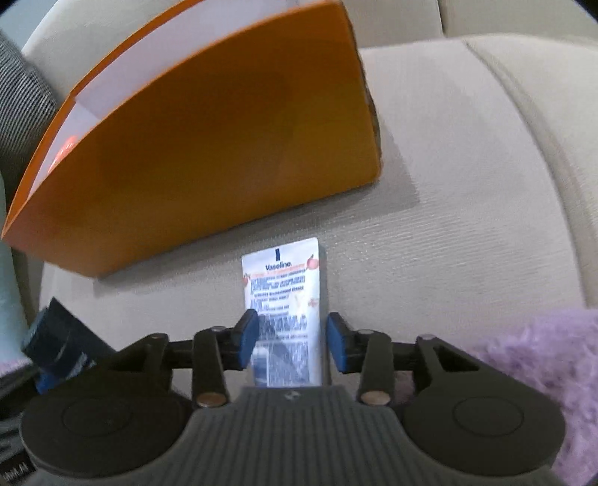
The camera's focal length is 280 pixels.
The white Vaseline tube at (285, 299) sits 13.5 cm from the camera.
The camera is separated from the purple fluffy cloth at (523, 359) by 10.2 cm.
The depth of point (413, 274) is 13.5 cm.
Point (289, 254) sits 14.2 cm from the camera.
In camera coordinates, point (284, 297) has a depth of 13.6 cm.
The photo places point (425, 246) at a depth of 13.7 cm.
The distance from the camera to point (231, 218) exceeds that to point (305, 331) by 4.7 cm.
